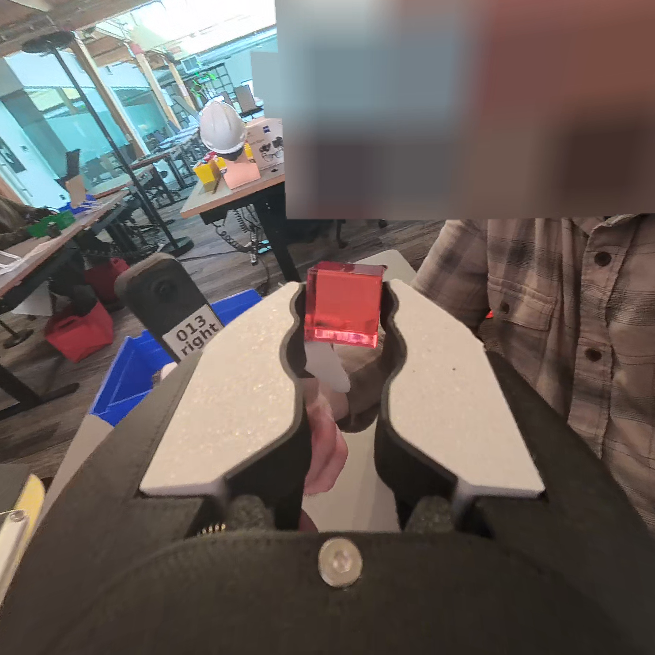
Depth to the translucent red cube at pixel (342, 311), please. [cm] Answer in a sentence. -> The translucent red cube at pixel (342, 311) sits 11.9 centimetres from the camera.
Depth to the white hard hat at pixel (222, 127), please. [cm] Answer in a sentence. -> The white hard hat at pixel (222, 127) sits 162.2 centimetres from the camera.
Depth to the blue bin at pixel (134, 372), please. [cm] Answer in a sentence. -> The blue bin at pixel (134, 372) sits 72.8 centimetres from the camera.
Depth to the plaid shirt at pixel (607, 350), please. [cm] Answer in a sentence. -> The plaid shirt at pixel (607, 350) sits 31.1 centimetres from the camera.
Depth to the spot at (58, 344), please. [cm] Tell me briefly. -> The spot at (58, 344) sits 251.9 centimetres from the camera.
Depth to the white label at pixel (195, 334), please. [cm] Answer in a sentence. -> The white label at pixel (195, 334) sits 27.4 centimetres from the camera.
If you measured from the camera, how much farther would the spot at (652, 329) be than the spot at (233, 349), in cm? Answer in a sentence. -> Relative to the camera, the spot at (652, 329) is deeper than the spot at (233, 349) by 16.8 centimetres.
